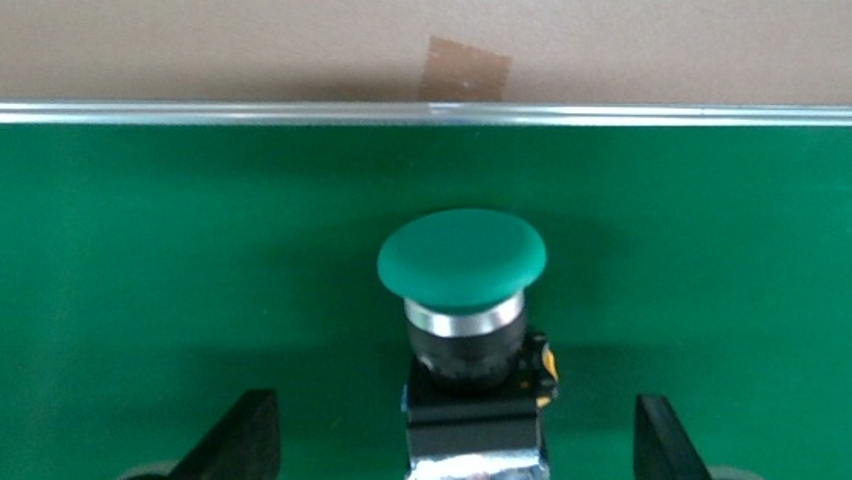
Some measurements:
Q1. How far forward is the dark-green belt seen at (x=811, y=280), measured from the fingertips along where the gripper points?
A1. 0.8 cm ahead.

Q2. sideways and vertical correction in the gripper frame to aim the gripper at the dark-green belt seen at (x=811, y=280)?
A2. Go 9.7 cm right and 3.3 cm up.

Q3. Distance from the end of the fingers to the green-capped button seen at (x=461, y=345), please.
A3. That's about 3.1 cm.

